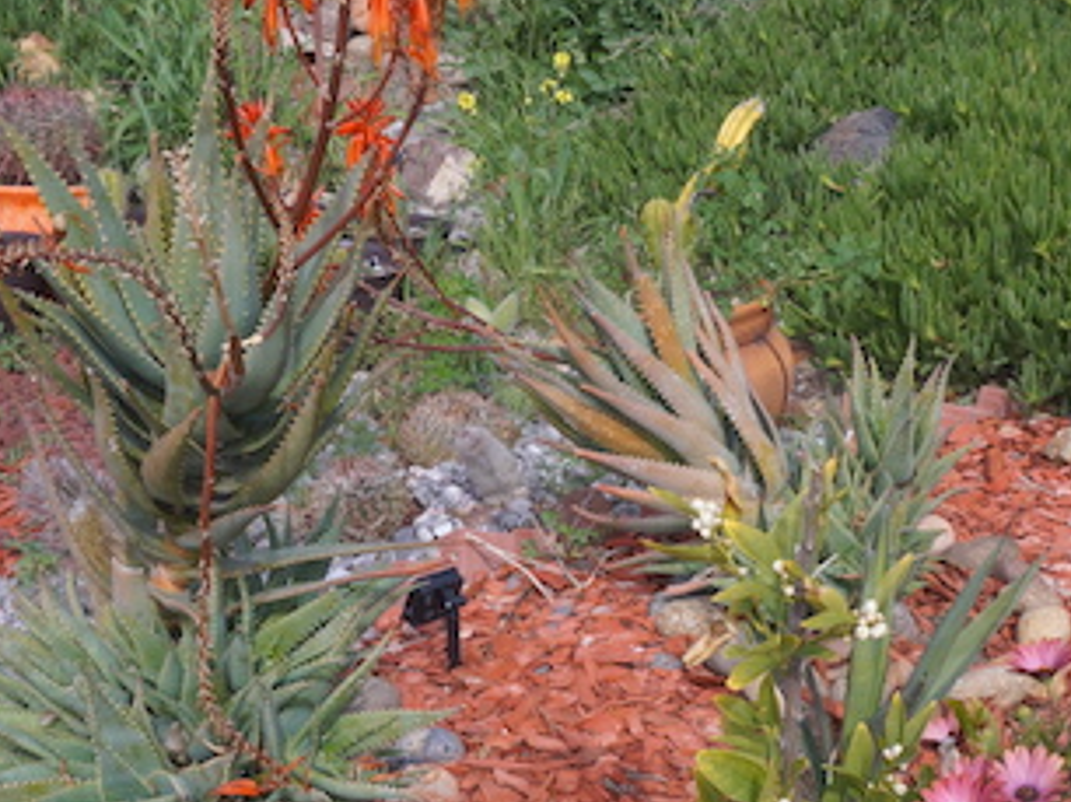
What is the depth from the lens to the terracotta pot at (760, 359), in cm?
403.5
